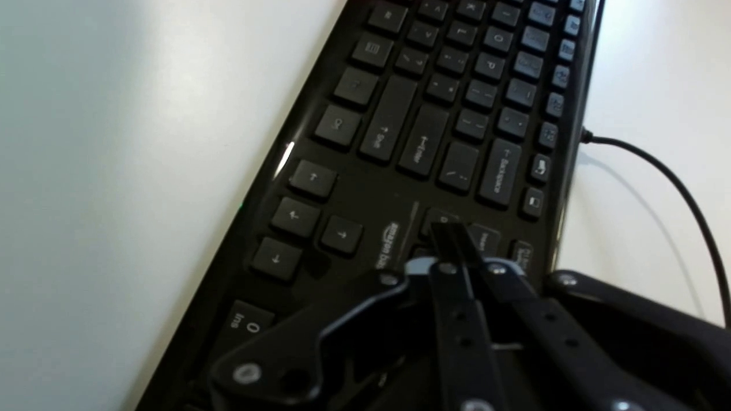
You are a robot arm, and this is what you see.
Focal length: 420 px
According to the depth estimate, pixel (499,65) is 0.218 m from the camera.
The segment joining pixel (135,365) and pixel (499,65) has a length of 0.214 m.
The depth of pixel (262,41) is 0.221 m.
